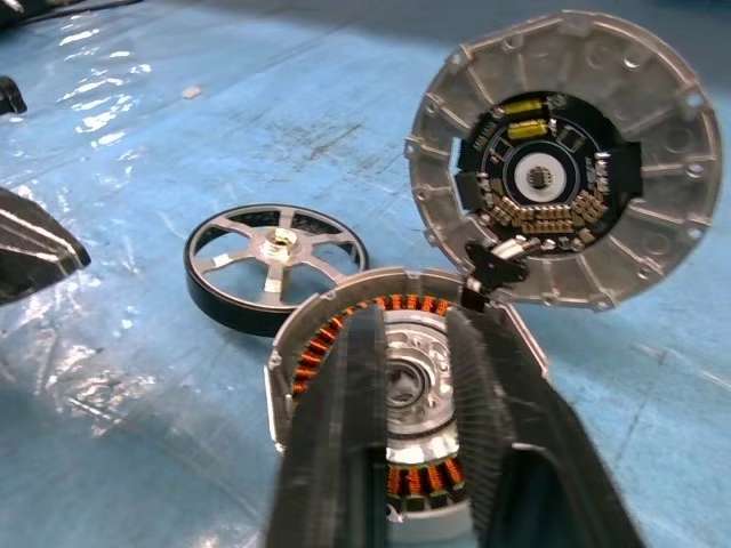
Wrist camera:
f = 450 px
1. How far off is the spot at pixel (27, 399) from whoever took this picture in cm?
19.9 centimetres.
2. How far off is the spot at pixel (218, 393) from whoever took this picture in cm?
19.1 centimetres.
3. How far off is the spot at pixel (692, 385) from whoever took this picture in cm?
16.9 centimetres.
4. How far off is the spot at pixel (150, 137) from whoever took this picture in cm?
37.4 centimetres.
